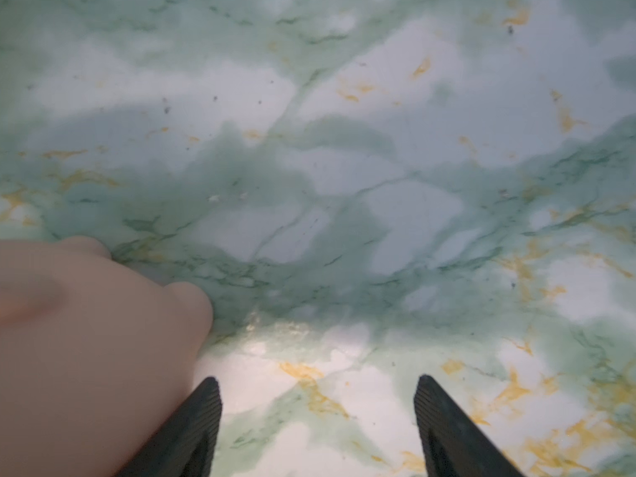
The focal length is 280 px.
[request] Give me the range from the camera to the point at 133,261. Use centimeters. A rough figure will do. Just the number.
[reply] 12
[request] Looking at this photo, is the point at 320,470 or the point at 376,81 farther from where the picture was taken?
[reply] point at 320,470
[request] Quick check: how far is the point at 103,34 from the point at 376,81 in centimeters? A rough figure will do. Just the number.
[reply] 11
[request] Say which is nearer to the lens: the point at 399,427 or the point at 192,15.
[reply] point at 192,15
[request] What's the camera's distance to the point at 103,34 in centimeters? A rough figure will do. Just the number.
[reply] 11
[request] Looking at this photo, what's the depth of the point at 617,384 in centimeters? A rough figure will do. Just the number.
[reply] 14
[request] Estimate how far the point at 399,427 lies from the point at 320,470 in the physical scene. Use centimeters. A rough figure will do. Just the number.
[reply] 4
